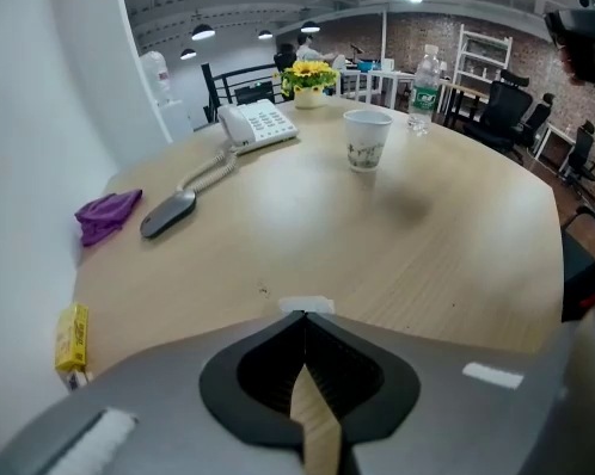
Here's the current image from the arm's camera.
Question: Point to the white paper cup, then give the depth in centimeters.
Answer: (367, 141), 24.4cm

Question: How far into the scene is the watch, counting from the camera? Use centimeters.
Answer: not in this picture

